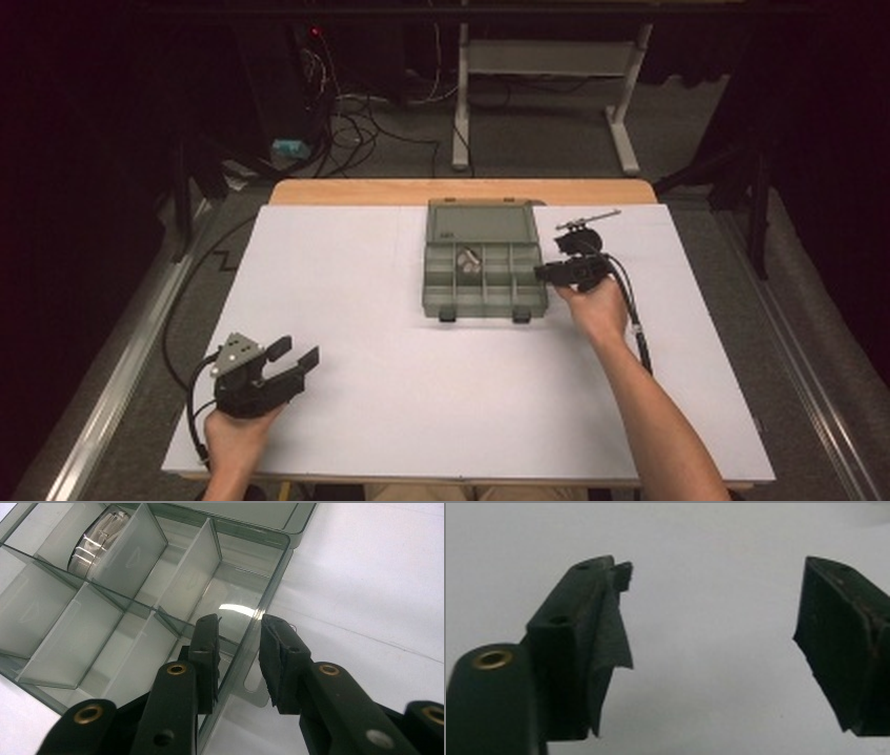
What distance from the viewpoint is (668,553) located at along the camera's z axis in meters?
0.194

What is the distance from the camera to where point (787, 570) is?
19.6 centimetres

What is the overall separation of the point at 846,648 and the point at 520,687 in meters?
0.067

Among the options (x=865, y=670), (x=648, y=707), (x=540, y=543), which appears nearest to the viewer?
(x=865, y=670)

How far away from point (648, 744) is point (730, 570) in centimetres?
9.4

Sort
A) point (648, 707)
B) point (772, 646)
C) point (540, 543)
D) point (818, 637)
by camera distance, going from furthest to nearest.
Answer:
point (540, 543), point (772, 646), point (648, 707), point (818, 637)

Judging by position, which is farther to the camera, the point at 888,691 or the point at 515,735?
the point at 888,691

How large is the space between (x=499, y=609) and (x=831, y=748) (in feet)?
0.449

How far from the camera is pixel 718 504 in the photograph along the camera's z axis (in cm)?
22.3

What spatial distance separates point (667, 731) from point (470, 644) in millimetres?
79

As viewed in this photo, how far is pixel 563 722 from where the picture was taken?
0.085 metres

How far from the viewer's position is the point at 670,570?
187 millimetres

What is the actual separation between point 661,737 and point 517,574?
0.094 metres

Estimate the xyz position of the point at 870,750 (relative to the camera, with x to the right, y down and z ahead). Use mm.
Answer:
(74, 44, 143)

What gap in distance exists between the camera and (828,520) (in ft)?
0.742

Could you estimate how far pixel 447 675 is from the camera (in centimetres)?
14.4

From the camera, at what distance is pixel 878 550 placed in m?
0.215

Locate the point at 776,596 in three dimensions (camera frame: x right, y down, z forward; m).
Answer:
(0.050, -0.015, 0.184)

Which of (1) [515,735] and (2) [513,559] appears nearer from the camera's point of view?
(1) [515,735]

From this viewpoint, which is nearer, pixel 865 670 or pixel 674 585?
pixel 865 670

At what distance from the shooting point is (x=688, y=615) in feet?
0.563

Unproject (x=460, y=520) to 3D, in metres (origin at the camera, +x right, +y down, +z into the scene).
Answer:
(-0.097, -0.051, 0.191)
